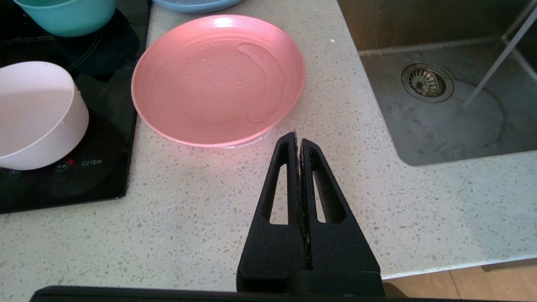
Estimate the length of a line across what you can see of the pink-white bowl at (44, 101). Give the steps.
Actual size ≈ 11.5 cm
Opposite edges: (44, 61), (44, 166)
Size in pixels = 166 - 61 = 105 px
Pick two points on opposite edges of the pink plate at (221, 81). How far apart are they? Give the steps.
Actual size ≈ 18.9 cm
Opposite edges: (131, 81), (304, 81)
Size in pixels = 304 - 131 = 173 px
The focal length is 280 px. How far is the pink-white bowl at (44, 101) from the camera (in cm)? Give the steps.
Distance = focal length * actual size / size in pixels = 280 * 11.5 / 105 = 30.7 cm
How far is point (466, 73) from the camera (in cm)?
62.7
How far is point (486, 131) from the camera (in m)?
0.56
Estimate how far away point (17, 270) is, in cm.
26.4
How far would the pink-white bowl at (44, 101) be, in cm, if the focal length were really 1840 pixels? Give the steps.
Distance = focal length * actual size / size in pixels = 1840 * 11.5 / 105 = 201.5 cm
